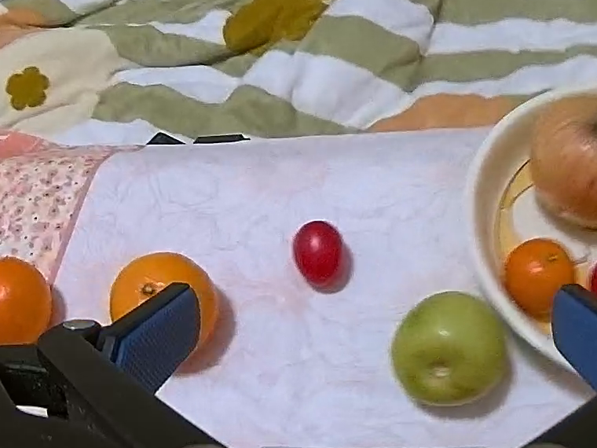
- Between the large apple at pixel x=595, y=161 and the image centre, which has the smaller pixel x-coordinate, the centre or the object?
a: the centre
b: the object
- a
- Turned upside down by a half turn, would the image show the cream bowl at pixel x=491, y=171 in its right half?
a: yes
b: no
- b
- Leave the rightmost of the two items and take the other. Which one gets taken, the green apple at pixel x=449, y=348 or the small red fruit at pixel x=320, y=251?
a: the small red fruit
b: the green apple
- a
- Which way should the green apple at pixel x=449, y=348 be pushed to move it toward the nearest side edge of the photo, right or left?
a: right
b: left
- a
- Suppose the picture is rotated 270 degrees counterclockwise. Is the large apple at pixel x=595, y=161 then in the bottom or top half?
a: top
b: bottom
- b
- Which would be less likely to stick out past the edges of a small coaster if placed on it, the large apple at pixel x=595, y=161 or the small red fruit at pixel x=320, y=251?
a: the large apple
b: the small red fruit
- b
